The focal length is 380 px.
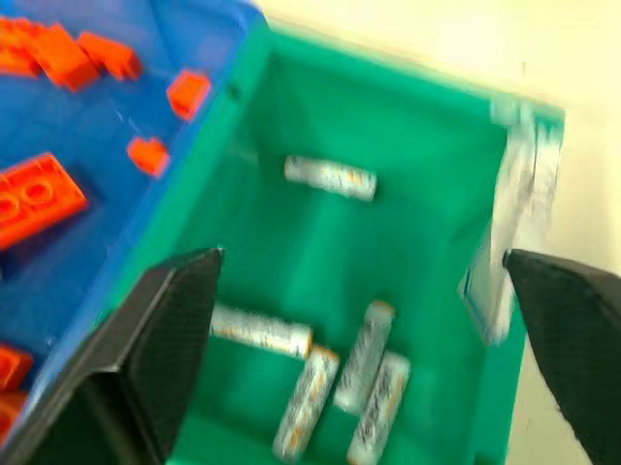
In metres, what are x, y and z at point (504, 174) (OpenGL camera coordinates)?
(0.072, 0.021, -0.138)

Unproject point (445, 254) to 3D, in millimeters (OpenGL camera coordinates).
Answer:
(76, -12, -207)

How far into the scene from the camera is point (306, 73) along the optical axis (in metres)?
0.17

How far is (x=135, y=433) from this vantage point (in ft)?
0.20

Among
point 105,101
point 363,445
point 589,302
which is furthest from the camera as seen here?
point 105,101

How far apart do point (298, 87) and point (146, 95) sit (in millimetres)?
107

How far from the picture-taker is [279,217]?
212 mm

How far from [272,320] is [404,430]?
0.258ft

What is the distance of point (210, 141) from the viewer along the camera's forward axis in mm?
145

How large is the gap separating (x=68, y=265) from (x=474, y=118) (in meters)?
0.20

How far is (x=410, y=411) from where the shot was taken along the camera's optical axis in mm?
175

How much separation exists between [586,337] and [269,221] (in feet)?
0.52

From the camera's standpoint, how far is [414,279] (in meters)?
0.20

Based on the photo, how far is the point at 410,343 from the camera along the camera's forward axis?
19.1 cm

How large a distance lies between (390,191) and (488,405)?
0.13m

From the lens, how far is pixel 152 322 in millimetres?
63

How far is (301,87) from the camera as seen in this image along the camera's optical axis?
176 millimetres

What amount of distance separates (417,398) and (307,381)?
0.05 m

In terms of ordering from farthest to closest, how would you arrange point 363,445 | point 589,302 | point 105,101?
1. point 105,101
2. point 363,445
3. point 589,302

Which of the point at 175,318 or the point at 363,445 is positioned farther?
the point at 363,445

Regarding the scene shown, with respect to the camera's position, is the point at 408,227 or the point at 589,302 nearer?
the point at 589,302

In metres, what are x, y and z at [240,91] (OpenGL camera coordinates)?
(-0.026, 0.057, -0.153)
